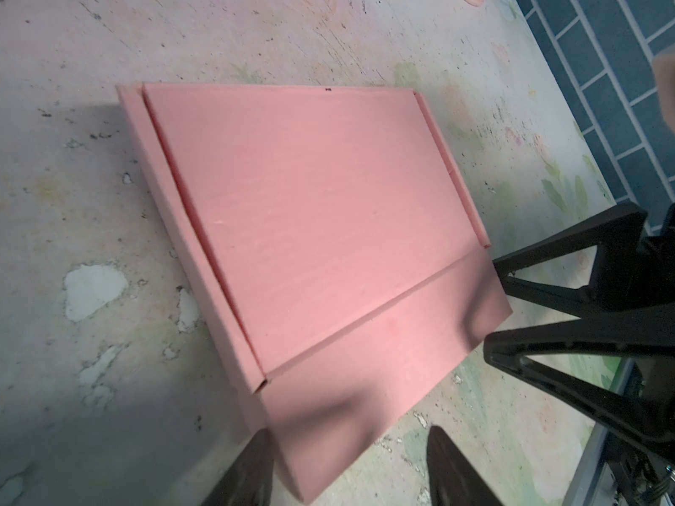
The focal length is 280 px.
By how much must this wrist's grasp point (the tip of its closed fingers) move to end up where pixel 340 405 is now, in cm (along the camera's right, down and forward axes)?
(-0.2, -0.6, 1.1)

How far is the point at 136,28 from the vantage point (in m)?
0.16

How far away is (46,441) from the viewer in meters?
0.09

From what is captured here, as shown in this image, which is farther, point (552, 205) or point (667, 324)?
point (552, 205)

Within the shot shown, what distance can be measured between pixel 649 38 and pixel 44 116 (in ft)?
2.30

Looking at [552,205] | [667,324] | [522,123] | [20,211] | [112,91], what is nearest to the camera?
[667,324]

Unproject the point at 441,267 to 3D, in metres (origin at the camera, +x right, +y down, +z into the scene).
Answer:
(0.055, 0.008, 0.148)

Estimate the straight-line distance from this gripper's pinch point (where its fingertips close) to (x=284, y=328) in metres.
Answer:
0.04

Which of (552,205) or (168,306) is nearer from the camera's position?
(168,306)

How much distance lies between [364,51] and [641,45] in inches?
19.60

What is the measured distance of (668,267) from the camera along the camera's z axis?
0.415 feet

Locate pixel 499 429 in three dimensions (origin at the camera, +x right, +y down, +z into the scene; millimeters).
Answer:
(114, 116, 186)

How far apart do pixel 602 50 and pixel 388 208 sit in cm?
59.5

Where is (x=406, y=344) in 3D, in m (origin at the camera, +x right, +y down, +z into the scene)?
(0.031, 0.039, 0.123)

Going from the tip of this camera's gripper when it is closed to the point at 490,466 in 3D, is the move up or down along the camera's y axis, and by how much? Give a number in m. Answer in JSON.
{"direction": "down", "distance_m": 0.073}

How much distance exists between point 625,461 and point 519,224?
218 millimetres

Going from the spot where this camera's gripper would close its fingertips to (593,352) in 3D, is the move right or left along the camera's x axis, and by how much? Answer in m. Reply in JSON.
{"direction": "right", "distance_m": 0.097}

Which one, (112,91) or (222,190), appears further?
(112,91)

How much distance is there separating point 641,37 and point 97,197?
27.43 inches

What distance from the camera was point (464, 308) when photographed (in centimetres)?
14.8

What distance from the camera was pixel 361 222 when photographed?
0.439 feet

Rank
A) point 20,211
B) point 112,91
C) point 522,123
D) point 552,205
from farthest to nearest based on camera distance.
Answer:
point 522,123 → point 552,205 → point 112,91 → point 20,211

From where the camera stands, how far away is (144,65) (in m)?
0.15

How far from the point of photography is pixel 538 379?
0.406 feet

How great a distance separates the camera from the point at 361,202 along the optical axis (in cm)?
13.8

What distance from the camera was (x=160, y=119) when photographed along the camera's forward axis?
0.339 feet

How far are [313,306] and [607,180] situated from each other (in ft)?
2.12
